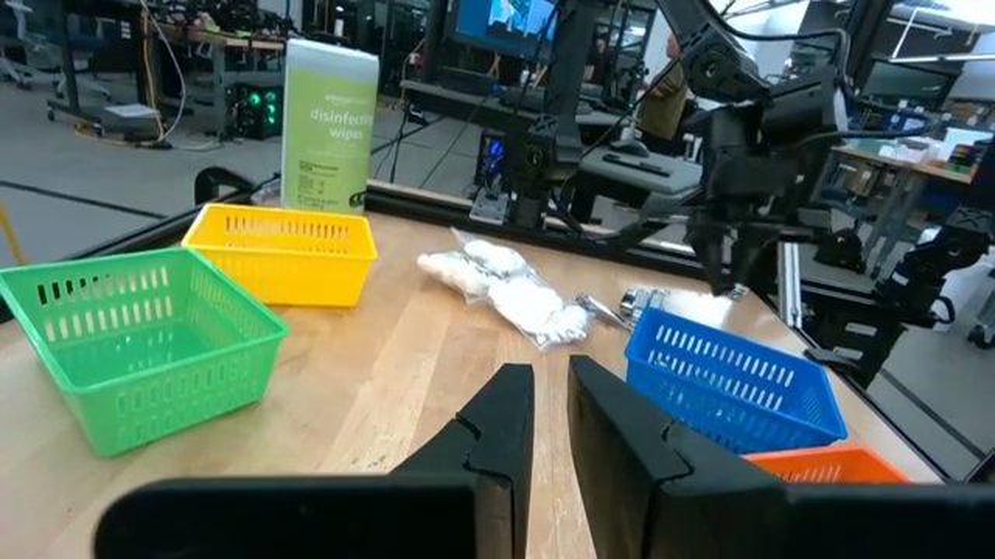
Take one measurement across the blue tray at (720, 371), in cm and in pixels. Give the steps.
Physical size ~ 15.2 cm
Opposite edges: (626, 355), (846, 432)
Size in the image = sqrt((846 - 626)**2 + (432 - 355)**2) = 233 px
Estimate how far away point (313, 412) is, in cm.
33.8
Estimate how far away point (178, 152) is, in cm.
319.7
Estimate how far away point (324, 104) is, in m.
0.599
